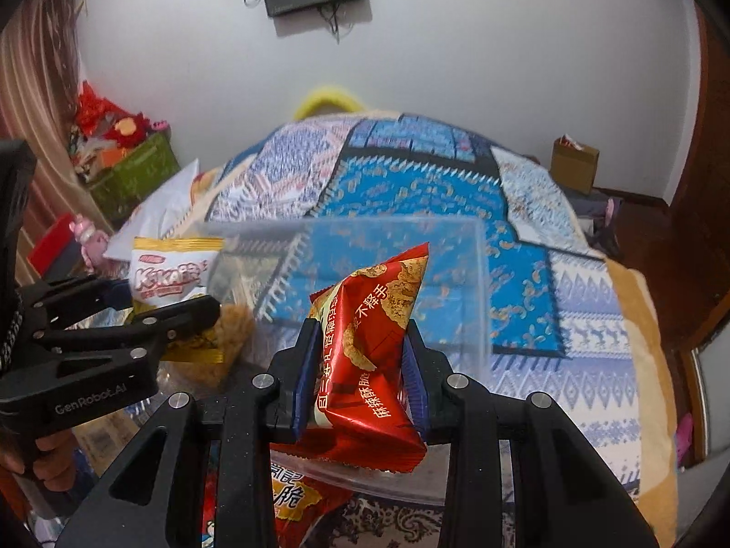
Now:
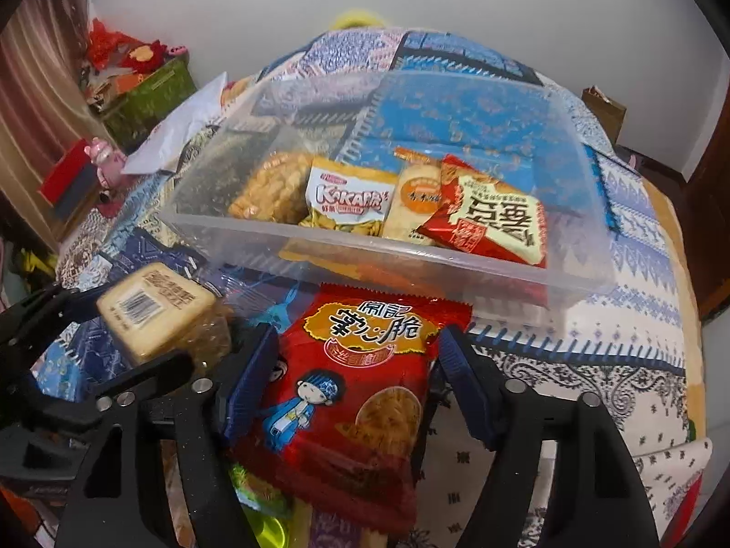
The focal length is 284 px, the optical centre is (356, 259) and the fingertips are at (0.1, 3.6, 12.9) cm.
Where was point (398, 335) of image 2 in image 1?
[283, 501]
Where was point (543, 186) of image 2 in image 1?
[471, 321]
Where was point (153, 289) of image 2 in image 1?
[112, 428]
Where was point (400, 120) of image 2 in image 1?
[328, 252]
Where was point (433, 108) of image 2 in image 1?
[363, 233]
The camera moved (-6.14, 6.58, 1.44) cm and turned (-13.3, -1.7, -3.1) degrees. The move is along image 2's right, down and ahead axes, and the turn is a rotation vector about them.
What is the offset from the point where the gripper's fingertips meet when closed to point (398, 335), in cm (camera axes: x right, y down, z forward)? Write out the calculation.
Same point in image 1: (283, 501)
Lens distortion: too large to triangulate
Depth ≈ 12.0 cm
Right of the camera = (x − centre x) × depth / focal length = (398 − 356) × 12.0 / 284 = 1.8 cm
Down from the camera = (y − centre y) × depth / focal length = (335 − 259) × 12.0 / 284 = 3.2 cm
Offset = (right, down, depth) − fingertips = (1.8, 3.2, 12.0) − (0.1, 3.6, 12.9) = (1.7, -0.4, -0.9) cm
Between the fingers? yes
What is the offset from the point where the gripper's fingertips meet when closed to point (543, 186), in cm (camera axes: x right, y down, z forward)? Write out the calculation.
Same point in image 1: (471, 321)
Lens distortion: too large to triangulate
Depth ≈ 18.4 cm
Right of the camera ≈ 14.9 cm
Down from the camera ≈ -5.8 cm
Offset = (right, down, depth) − fingertips = (14.9, -5.8, 18.4) − (0.1, 3.6, 12.9) = (14.8, -9.4, 5.5) cm
Between the fingers? no
